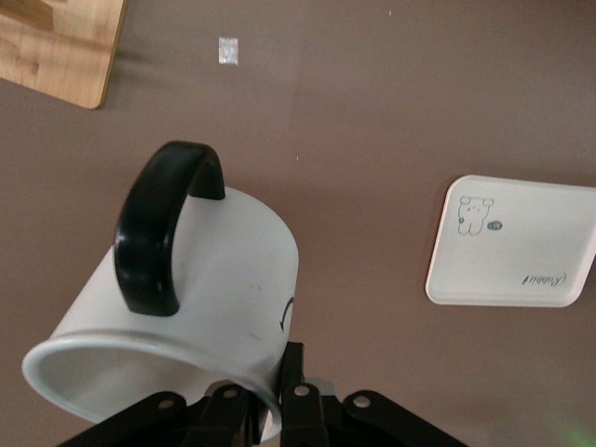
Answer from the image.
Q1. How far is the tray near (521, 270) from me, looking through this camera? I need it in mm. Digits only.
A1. 620

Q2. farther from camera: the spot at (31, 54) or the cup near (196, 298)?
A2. spot at (31, 54)

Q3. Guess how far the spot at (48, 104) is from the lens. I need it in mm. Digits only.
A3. 439

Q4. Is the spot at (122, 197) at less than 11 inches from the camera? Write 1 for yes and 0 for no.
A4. 0

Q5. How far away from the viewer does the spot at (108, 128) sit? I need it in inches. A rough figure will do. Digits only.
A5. 18

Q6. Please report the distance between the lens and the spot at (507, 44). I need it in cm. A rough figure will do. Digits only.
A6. 50

